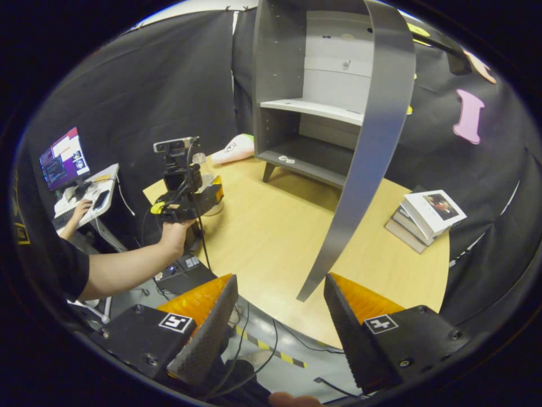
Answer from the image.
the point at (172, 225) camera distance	330 millimeters
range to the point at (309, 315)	317 millimeters
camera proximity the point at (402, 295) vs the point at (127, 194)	the point at (402, 295)
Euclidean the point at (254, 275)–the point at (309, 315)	170 millimeters
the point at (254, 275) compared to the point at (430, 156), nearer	the point at (254, 275)
